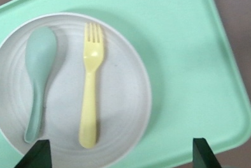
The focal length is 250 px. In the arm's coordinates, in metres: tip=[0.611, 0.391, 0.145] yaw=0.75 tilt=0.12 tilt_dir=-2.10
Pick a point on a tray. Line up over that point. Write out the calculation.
Tray: at (188, 26)
Spot straight below the gripper: (141, 86)
Gap right in the picture ≈ 0.055 m
Gap up in the picture ≈ 0.071 m
Picture right, in the arm's axes = (cos(yaw), sin(yaw)) = (cos(0.75), sin(0.75)) = (0.732, 0.682)
Picture up, in the arm's axes = (-sin(yaw), cos(yaw)) = (-0.682, 0.732)
Move = gap right × picture right + gap up × picture up = 0.055 × (0.732, 0.682) + 0.071 × (-0.682, 0.732) = (-0.008, 0.089) m
Target = tip + move = (0.611, 0.391) + (-0.008, 0.089) = (0.603, 0.480) m
Length of the move = √((-0.008)² + 0.089²) = 0.089 m
Lined up to begin with (within 0.02 m)? 0.089 ≥ 0.02, so no
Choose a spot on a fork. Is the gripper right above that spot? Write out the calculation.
Fork: at (90, 84)
Spot straight below the gripper: (141, 86)
Gap right in the picture ≈ -0.062 m
Gap up in the picture ≈ 0.001 m
Picture right, in the arm's axes = (cos(yaw), sin(yaw)) = (cos(0.75), sin(0.75)) = (0.732, 0.682)
Picture up, in the arm's axes = (-sin(yaw), cos(yaw)) = (-0.682, 0.732)
Move = gap right × picture right + gap up × picture up = -0.062 × (0.732, 0.682) + 0.001 × (-0.682, 0.732) = (-0.046, -0.042) m
Target = tip + move = (0.611, 0.391) + (-0.046, -0.042) = (0.565, 0.349) m
Length of the move = √((-0.046)² + (-0.042)²) = 0.062 m
Lined up (within 0.02 m)? 0.062 ≥ 0.02, so no
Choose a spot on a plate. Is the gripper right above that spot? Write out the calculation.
Plate: at (117, 91)
Spot straight below the gripper: (141, 86)
Gap right in the picture ≈ -0.031 m
Gap up in the picture ≈ -0.008 m
Picture right, in the arm's axes = (cos(yaw), sin(yaw)) = (cos(0.75), sin(0.75)) = (0.732, 0.682)
Picture up, in the arm's axes = (-sin(yaw), cos(yaw)) = (-0.682, 0.732)
Move = gap right × picture right + gap up × picture up = -0.031 × (0.732, 0.682) + (-0.008) × (-0.682, 0.732) = (-0.017, -0.027) m
Target = tip + move = (0.611, 0.391) + (-0.017, -0.027) = (0.594, 0.364) m
Length of the move = √((-0.017)² + (-0.027)²) = 0.032 m
Lined up (within 0.02 m)? 0.032 ≥ 0.02, so no
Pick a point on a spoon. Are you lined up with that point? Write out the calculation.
Spoon: at (38, 78)
Spot straight below the gripper: (141, 86)
Gap right in the picture ≈ -0.120 m
Gap up in the picture ≈ 0.012 m
Picture right, in the arm's axes = (cos(yaw), sin(yaw)) = (cos(0.75), sin(0.75)) = (0.732, 0.682)
Picture up, in the arm's axes = (-sin(yaw), cos(yaw)) = (-0.682, 0.732)
Move = gap right × picture right + gap up × picture up = -0.120 × (0.732, 0.682) + 0.012 × (-0.682, 0.732) = (-0.096, -0.073) m
Target = tip + move = (0.611, 0.391) + (-0.096, -0.073) = (0.515, 0.318) m
Length of the move = √((-0.096)² + (-0.073)²) = 0.121 m
Lined up (within 0.02 m)? 0.121 ≥ 0.02, so no
